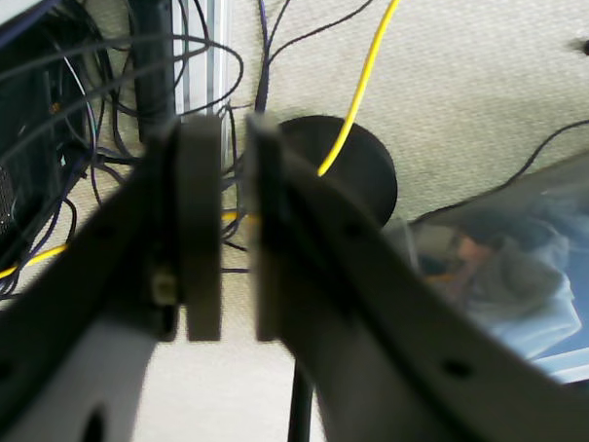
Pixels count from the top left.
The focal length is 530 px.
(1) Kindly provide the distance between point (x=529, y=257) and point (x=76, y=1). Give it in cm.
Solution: 61.4 centimeters
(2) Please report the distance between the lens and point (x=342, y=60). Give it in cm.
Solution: 64.4 centimeters
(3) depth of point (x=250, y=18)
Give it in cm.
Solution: 61.4 centimeters
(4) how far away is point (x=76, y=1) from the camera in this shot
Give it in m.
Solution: 0.612 meters
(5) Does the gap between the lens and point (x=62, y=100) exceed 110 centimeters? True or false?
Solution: false
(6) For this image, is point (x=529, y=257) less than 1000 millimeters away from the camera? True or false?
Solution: true
